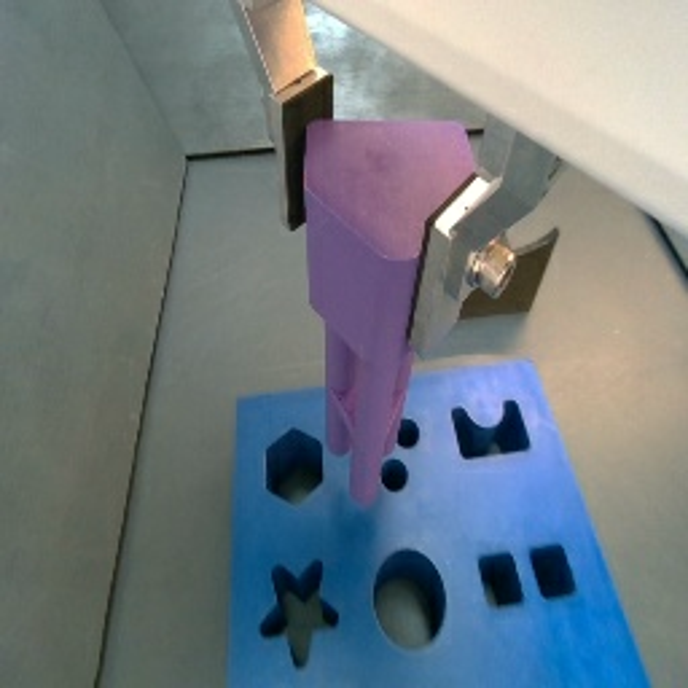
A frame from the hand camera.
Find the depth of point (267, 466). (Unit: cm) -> 29.4 centimeters
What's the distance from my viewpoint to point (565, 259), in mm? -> 442 millimeters
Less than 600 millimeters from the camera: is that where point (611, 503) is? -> yes
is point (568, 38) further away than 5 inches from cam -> no
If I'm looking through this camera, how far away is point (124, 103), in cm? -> 47.0 centimeters
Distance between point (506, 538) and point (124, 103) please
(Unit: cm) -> 50.0 centimeters
